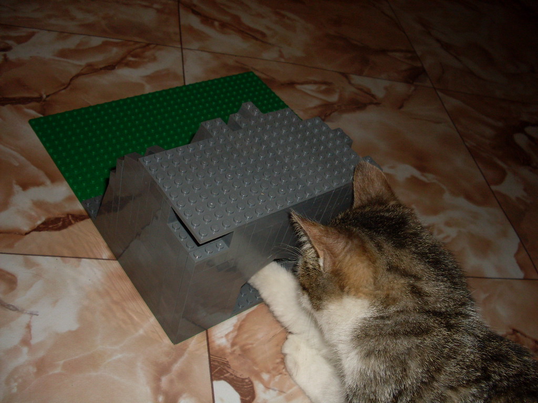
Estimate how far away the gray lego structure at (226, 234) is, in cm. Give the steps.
Endpoints: (117, 260), (352, 141)
Actual size ≈ 21.2 cm
Size in the image = √((352 − 117)² + (260 − 141)²) = 263 px
Focal length ≈ 590 px
Distance = focal length × actual size / size in the image = 590 × 21.2 / 263 = 47.6 cm
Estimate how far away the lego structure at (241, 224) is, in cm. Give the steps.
Endpoints: (118, 263), (352, 145)
Actual size ≈ 21.2 cm
Size in the image = √((352 − 118)² + (263 − 145)²) = 262 px
Distance = focal length × actual size / size in the image = 590 × 21.2 / 262 = 47.7 cm
